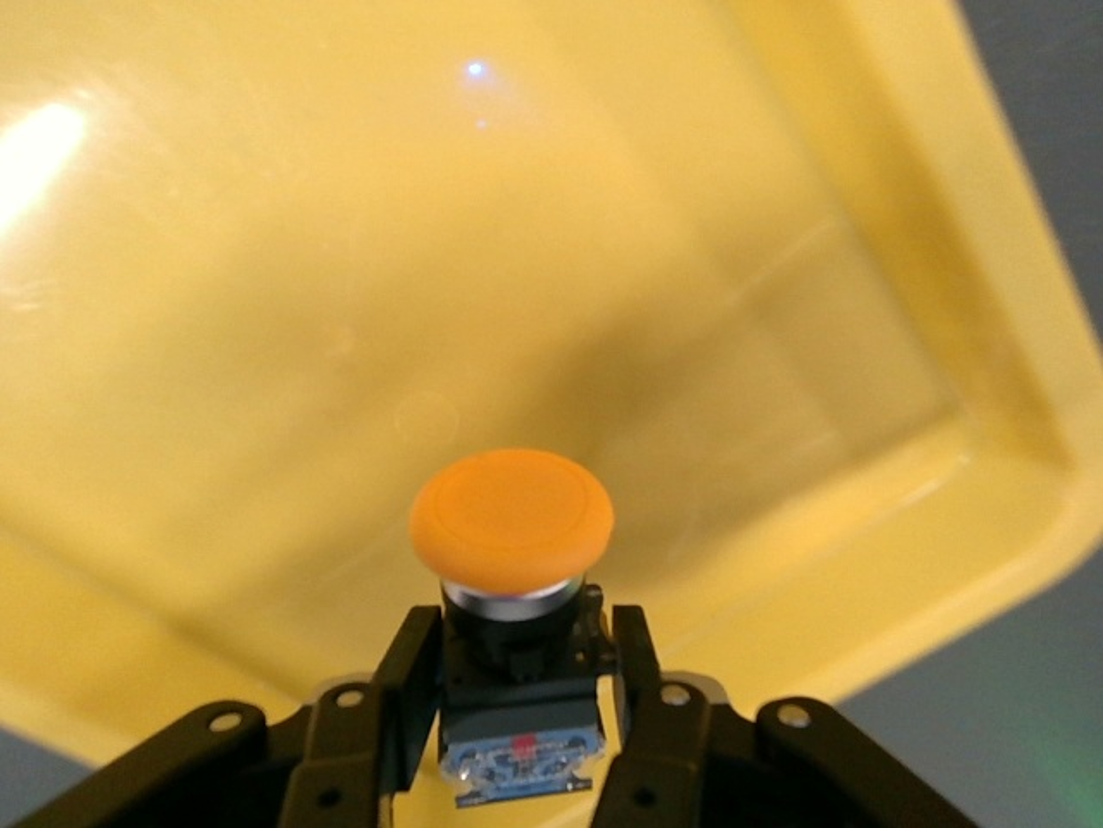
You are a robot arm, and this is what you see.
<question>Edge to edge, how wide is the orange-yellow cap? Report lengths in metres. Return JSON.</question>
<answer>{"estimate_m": 0.039}</answer>
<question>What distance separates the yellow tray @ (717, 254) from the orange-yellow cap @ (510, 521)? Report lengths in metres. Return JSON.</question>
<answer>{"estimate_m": 0.079}</answer>
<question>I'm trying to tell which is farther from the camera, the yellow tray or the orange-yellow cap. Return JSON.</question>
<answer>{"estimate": "yellow tray"}</answer>
